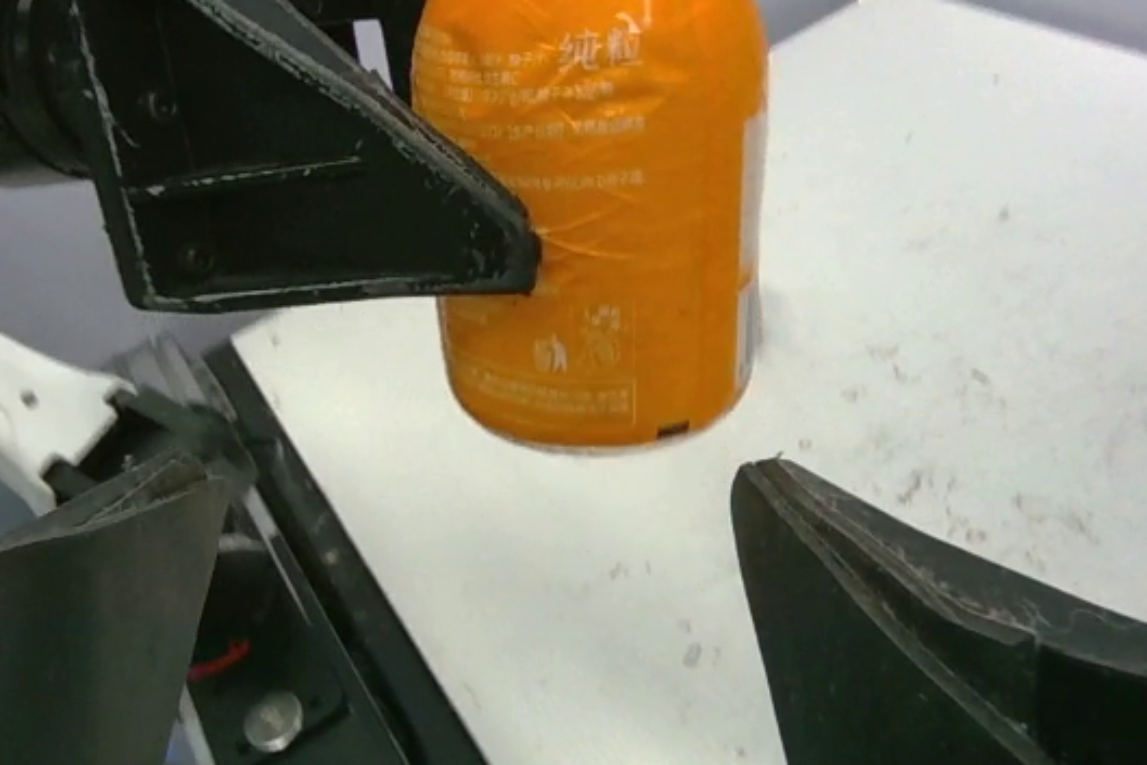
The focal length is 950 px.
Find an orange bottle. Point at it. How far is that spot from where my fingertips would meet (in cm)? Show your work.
Where the fingertips would meet: pixel (472, 473), depth ≈ 14.9 cm
Orange bottle: pixel (590, 40), depth ≈ 14.4 cm
Ahead = object depth - fingertip depth = 14.4 - 14.9 = -0.5 cm
Right of the fingertips ≈ 1.8 cm
Down from the fingertips ≈ -6.7 cm
Total distance = √(ahead² + right² + down²) = √((-0.5)² + 1.8² + (-6.7)²) = 7.0 cm
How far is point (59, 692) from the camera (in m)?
0.095
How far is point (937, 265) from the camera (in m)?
0.607
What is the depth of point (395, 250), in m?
0.167
